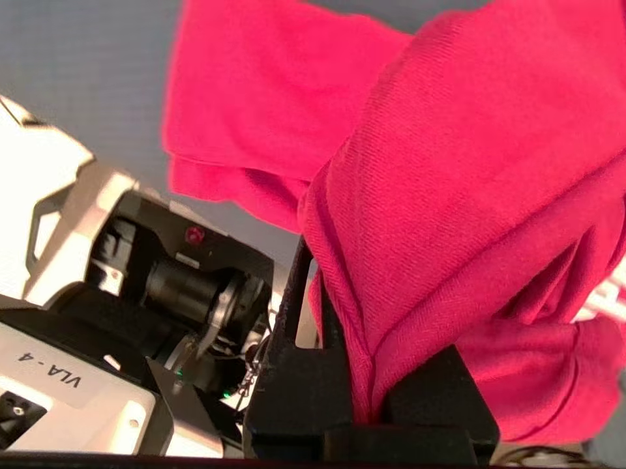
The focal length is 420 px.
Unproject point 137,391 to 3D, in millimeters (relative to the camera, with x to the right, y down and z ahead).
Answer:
(-172, 154, 408)

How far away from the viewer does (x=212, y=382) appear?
767 mm

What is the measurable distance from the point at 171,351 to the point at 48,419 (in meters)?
0.164

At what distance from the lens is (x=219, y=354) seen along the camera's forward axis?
78.4 cm

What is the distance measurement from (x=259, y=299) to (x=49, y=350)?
40.5 cm

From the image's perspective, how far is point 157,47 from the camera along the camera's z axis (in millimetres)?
245

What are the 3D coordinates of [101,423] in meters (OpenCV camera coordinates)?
(-0.187, 0.167, 0.365)

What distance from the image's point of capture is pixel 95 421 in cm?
36.5

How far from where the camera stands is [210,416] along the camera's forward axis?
412 millimetres

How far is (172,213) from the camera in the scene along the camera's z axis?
67.6 cm

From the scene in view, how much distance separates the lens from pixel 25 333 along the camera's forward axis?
415 mm

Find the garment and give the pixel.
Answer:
(445, 163)

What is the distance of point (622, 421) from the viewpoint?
0.938 feet
